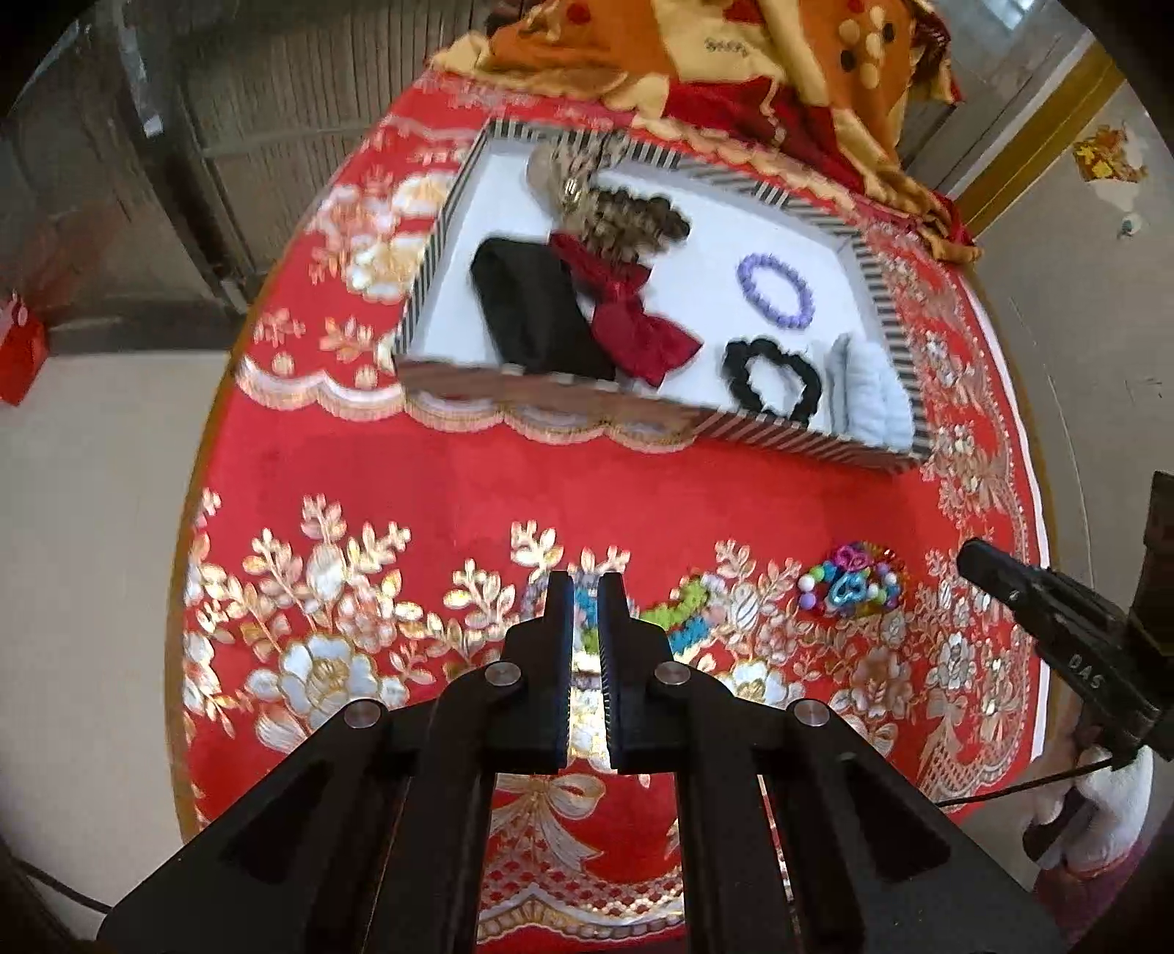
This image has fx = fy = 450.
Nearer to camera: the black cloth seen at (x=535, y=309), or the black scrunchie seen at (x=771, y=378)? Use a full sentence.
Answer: Looking at the black cloth seen at (x=535, y=309) and the black scrunchie seen at (x=771, y=378), what sits nearer the lens is the black cloth.
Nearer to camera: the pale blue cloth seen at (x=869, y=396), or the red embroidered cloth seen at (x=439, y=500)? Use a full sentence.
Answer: Looking at the pale blue cloth seen at (x=869, y=396) and the red embroidered cloth seen at (x=439, y=500), what sits nearer the lens is the red embroidered cloth.
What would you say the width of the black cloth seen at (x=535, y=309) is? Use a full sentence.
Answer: The real-world width of the black cloth seen at (x=535, y=309) is close to 0.047 meters.
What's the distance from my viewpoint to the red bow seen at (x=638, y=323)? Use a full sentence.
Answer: Along the camera's viewing axis, the red bow seen at (x=638, y=323) is 0.225 meters out.
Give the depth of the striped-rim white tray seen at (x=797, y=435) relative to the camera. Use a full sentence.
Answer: The striped-rim white tray seen at (x=797, y=435) lies at roughly 0.222 meters from the camera.
